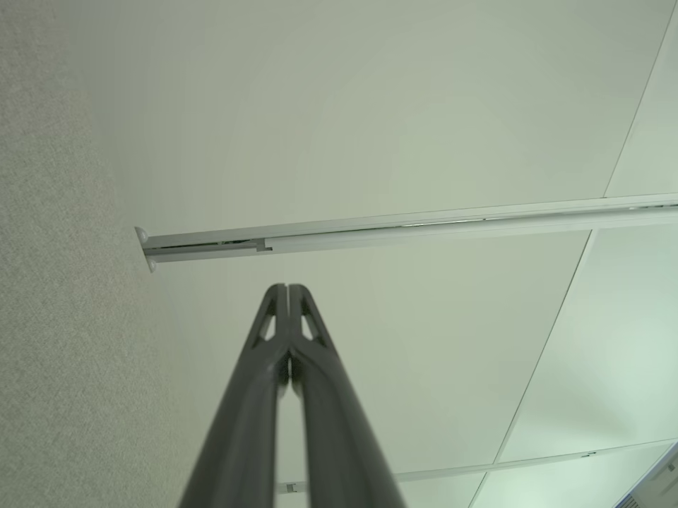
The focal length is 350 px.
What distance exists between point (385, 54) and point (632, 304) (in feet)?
3.40

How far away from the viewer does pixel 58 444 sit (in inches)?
7.45

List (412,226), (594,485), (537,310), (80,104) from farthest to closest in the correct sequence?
(594,485) → (537,310) → (412,226) → (80,104)

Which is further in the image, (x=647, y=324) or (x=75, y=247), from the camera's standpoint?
(x=647, y=324)

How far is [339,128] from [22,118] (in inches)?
21.71

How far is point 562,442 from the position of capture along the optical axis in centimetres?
130.0

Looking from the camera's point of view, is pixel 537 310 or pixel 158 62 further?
pixel 537 310

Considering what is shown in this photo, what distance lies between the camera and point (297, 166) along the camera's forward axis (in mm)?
702

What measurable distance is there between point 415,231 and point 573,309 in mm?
580

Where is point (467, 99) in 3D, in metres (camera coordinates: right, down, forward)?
(0.249, -0.303, 0.711)

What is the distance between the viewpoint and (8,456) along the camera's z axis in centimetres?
15.1

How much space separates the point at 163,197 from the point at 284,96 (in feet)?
1.03

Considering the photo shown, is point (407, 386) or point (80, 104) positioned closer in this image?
point (80, 104)

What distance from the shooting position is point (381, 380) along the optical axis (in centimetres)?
105.3

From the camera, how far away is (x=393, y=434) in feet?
3.91

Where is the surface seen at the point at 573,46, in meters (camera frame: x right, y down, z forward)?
(0.448, -0.398, 0.704)

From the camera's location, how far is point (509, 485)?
141.7 cm

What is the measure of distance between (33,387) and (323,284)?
0.69m

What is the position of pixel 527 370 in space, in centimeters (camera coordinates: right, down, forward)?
(60.4, 37.5, 115.5)

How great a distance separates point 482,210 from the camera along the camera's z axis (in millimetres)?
835

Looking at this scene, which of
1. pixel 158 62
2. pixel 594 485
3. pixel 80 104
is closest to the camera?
pixel 80 104

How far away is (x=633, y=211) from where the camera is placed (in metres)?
0.91

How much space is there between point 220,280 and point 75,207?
551mm
